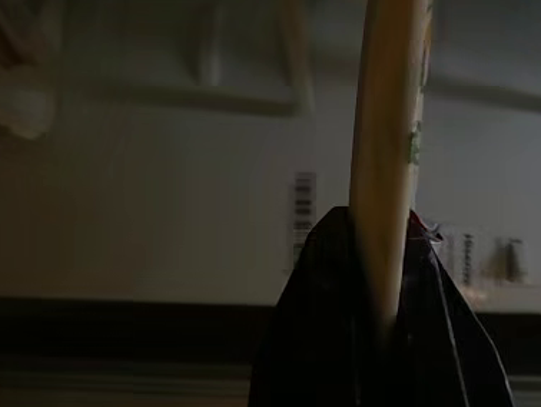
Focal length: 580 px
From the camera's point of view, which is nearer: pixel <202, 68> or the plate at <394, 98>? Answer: the plate at <394, 98>
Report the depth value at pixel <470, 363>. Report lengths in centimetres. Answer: 6.6 centimetres
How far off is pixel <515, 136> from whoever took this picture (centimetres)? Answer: 33.3 centimetres
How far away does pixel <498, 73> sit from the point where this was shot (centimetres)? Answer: 33.3 centimetres
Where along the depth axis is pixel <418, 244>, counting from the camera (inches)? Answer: 3.0 inches
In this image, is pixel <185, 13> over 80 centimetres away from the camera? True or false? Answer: false
